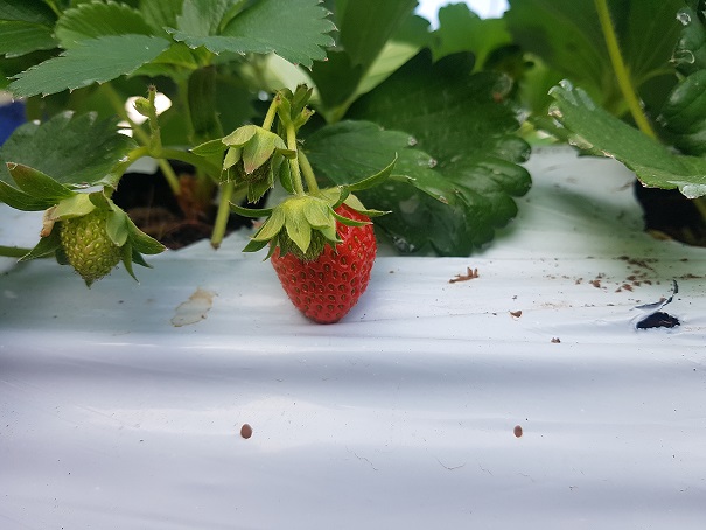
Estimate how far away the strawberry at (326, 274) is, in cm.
18.0
